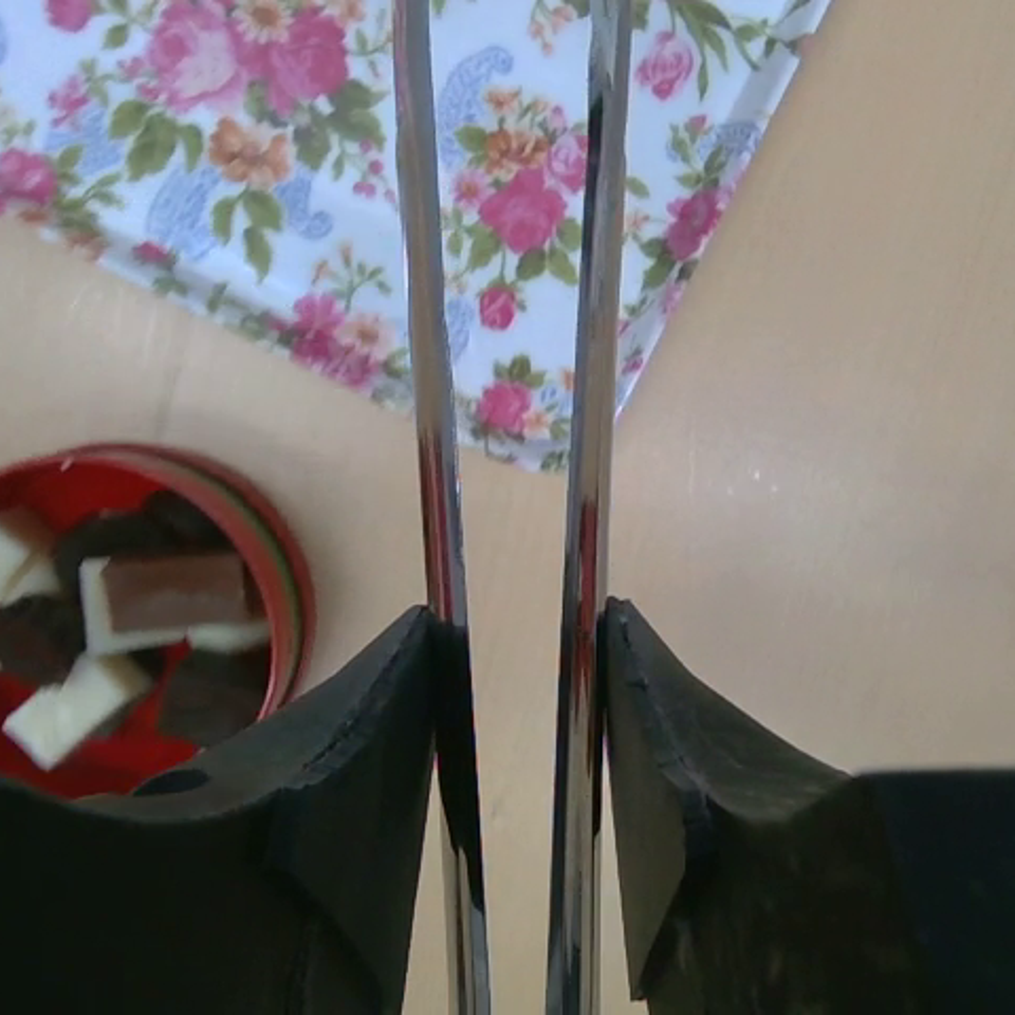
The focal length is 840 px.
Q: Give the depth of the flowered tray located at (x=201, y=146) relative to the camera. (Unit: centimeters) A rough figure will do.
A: Approximately 25 centimeters.
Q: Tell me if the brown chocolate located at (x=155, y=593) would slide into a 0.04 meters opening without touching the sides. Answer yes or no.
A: Yes
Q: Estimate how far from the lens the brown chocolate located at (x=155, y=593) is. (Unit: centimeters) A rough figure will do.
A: The brown chocolate located at (x=155, y=593) sits about 23 centimeters away.
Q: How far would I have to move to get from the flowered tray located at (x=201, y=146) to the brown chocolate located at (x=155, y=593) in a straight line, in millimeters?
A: I get 135 millimeters.
